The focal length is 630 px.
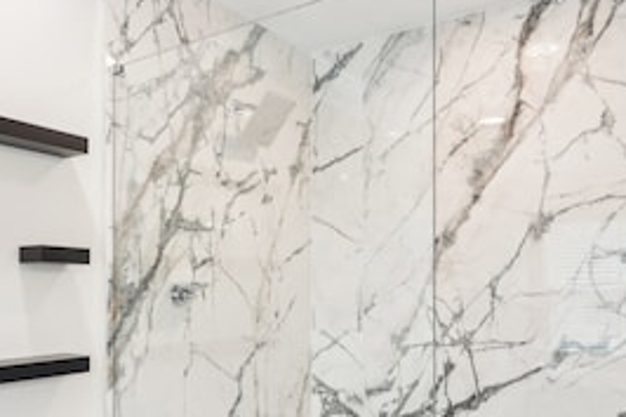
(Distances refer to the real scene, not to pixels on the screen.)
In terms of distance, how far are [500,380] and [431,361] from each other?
63 centimetres

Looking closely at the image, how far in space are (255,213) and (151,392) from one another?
694 mm

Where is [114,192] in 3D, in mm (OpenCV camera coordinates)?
(-653, -41, 2065)

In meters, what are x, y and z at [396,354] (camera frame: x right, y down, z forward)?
(0.25, 0.46, 1.91)

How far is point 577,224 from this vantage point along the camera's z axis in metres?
2.41

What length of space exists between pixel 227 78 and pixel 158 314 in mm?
816

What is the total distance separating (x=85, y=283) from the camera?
6.33 feet

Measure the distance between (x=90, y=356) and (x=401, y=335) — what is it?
0.97 metres

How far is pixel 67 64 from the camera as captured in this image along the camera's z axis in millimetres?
1976

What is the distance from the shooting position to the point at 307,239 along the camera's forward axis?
2110mm

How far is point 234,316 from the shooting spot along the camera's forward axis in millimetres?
2120

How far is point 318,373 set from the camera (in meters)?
2.04

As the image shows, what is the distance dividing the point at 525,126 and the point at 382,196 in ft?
3.02

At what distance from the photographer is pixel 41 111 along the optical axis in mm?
1879

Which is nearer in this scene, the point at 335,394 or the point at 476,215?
the point at 335,394

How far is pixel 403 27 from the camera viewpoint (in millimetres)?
1940

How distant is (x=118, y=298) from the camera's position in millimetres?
2015

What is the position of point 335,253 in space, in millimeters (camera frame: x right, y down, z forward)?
(65, 156, 2035)

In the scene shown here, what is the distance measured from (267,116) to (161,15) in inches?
21.6

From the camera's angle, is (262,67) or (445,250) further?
(445,250)

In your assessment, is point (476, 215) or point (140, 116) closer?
point (140, 116)
